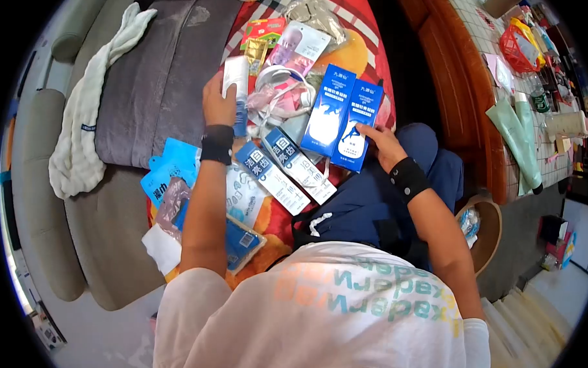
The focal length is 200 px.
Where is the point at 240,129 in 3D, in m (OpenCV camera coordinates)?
(-0.109, -0.111, 0.388)

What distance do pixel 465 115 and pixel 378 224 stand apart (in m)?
0.50

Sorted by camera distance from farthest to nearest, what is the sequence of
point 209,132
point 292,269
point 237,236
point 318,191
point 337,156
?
point 237,236 > point 318,191 > point 337,156 > point 209,132 > point 292,269

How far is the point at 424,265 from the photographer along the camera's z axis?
0.907ft

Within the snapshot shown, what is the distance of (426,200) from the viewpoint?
0.26 m

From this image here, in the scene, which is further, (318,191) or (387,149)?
(318,191)

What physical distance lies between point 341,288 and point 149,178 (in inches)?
18.33

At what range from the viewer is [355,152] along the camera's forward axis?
356 mm

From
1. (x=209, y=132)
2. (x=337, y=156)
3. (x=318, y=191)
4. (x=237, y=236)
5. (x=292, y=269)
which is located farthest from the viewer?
(x=237, y=236)

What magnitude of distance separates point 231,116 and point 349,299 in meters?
0.30

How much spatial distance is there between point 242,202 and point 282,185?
0.361 ft

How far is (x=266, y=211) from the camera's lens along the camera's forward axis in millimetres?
457

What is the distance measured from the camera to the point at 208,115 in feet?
0.98

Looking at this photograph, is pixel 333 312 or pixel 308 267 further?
pixel 308 267

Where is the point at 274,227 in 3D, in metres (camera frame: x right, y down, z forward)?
(-0.046, 0.101, 0.460)

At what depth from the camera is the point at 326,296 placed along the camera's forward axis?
6.65 inches

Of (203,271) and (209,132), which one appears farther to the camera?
(209,132)

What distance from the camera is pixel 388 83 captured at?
402 millimetres

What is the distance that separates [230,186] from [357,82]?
354 millimetres

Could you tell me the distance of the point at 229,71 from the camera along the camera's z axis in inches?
14.38

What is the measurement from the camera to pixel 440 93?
0.54 m

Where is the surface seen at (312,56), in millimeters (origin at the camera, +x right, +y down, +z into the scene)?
(39, -287, 381)

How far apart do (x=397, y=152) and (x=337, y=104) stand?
144 millimetres
